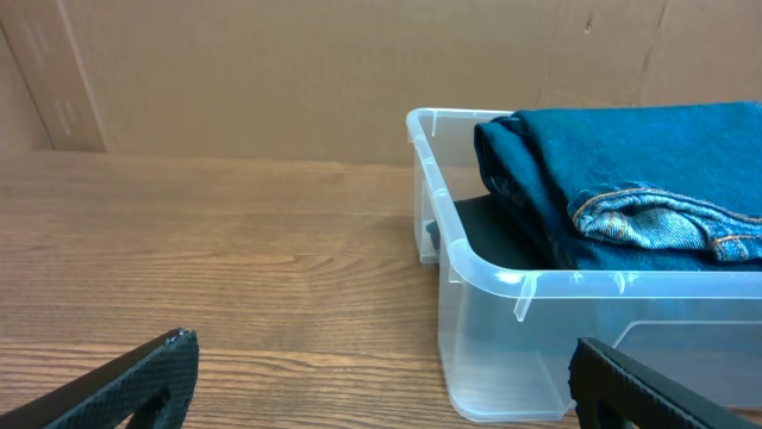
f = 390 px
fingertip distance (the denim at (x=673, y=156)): 327 mm
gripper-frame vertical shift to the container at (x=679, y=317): 58 mm down
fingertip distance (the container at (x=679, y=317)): 179 mm
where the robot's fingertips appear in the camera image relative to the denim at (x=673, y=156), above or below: below
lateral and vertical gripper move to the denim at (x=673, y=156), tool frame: 234 mm right, 20 mm down
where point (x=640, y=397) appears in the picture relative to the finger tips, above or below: below
